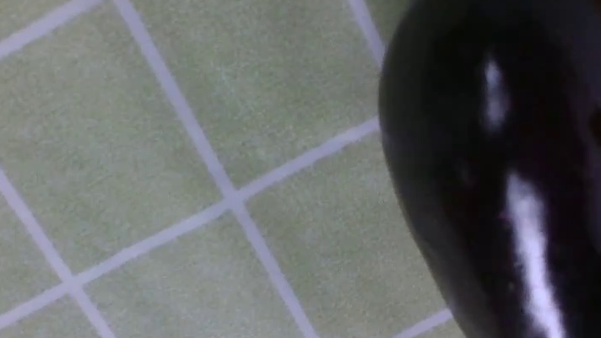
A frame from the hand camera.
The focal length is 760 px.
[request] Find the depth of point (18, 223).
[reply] 6.0 inches
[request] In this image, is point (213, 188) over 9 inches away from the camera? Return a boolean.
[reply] false
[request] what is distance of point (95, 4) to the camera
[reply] 5.7 inches
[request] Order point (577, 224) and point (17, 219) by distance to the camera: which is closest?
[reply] point (577, 224)
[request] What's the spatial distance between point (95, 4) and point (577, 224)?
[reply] 3.7 inches
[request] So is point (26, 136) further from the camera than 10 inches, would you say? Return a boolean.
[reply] false
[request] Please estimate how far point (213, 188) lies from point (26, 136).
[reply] 1.5 inches
